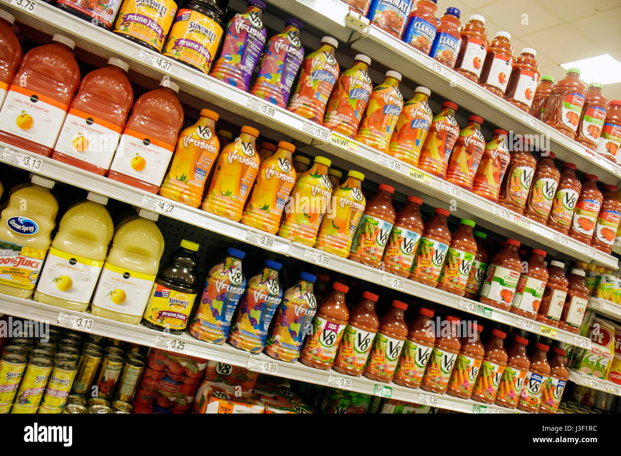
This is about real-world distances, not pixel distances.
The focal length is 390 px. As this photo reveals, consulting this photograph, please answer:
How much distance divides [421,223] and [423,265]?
0.73ft

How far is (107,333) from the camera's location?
149cm

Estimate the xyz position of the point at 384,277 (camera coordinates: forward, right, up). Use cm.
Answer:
(193, 36, -24)

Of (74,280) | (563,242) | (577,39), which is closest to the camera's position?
(74,280)

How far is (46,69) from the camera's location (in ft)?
4.74

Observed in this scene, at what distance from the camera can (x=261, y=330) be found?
71.9 inches

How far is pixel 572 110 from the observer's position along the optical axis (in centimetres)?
243

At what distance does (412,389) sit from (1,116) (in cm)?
215

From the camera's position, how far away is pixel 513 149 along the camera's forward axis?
95.8 inches

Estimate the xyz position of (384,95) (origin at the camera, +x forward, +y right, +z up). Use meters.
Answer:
(1.94, 0.36, 0.65)

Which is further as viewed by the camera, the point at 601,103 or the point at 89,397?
the point at 601,103

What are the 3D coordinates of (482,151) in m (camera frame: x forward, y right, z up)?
(2.21, 0.97, 0.43)

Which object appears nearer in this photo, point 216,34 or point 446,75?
point 216,34

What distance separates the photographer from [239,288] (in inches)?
70.2

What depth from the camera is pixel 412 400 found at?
6.73 ft

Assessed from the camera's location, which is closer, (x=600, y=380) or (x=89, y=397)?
(x=89, y=397)

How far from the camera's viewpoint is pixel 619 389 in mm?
2664

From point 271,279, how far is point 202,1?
1221 mm

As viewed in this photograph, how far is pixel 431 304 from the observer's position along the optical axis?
254 cm

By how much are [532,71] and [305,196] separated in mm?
1569

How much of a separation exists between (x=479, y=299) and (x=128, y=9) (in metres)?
2.31

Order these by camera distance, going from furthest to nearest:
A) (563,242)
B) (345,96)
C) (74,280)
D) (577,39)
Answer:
(577,39) > (563,242) > (345,96) > (74,280)
